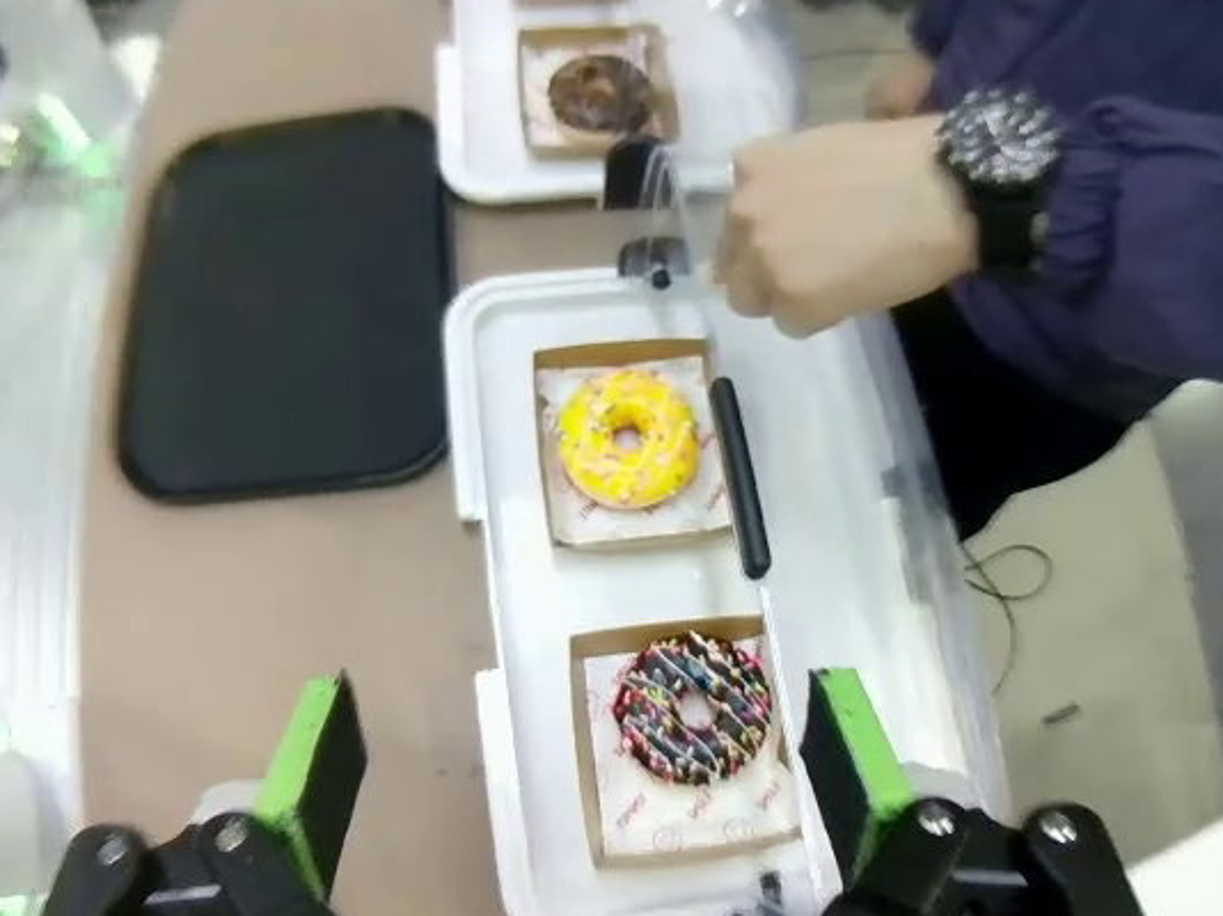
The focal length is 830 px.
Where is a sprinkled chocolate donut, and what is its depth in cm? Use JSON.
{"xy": [683, 665], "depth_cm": 47.5}
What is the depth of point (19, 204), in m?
0.728
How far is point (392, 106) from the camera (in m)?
0.670
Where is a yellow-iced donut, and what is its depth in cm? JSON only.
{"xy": [630, 475], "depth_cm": 52.3}
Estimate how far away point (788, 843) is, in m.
0.453
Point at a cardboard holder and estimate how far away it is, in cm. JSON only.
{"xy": [734, 628], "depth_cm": 49.9}
